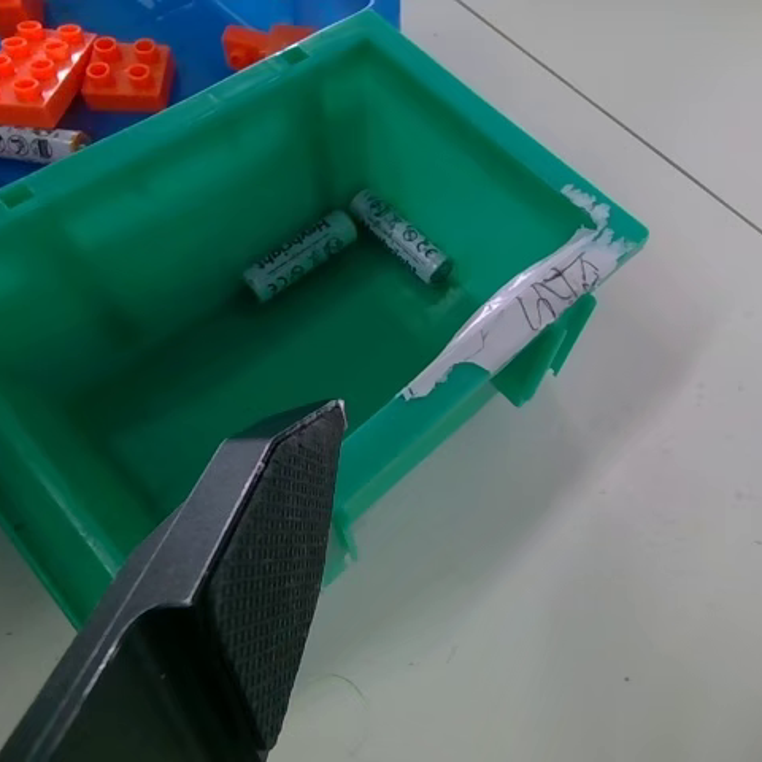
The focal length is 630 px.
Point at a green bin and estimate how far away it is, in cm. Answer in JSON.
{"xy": [105, 523], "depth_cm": 15.3}
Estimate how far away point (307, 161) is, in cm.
22.5
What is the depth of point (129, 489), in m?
0.198
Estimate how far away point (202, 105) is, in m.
0.186
